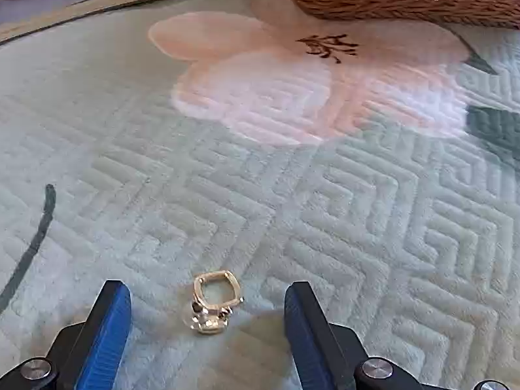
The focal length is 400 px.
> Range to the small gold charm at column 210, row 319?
approximately 0.122 metres
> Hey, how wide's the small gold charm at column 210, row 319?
approximately 0.015 metres
